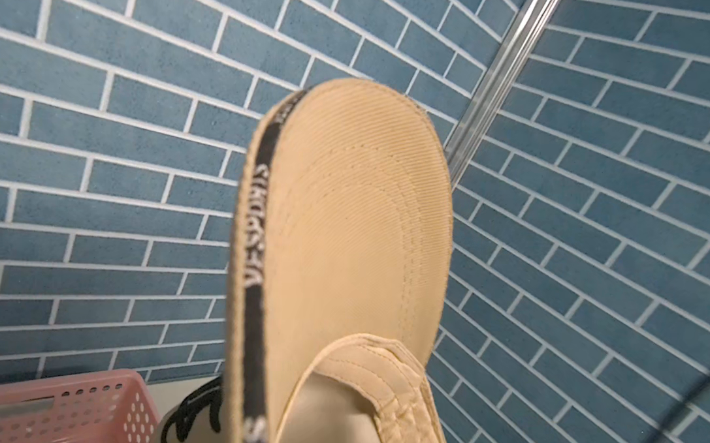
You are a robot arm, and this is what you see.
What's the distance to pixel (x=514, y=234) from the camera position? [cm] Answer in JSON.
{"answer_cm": 73}

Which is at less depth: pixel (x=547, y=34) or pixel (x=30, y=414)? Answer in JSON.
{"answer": "pixel (x=30, y=414)"}

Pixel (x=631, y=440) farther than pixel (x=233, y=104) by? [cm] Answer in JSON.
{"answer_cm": 17}

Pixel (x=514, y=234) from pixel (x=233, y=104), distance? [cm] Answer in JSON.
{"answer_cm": 47}

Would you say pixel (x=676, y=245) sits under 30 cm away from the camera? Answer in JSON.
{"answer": false}

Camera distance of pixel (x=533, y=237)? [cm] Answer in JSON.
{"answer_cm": 71}

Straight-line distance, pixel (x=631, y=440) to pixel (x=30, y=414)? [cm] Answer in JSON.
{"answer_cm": 71}

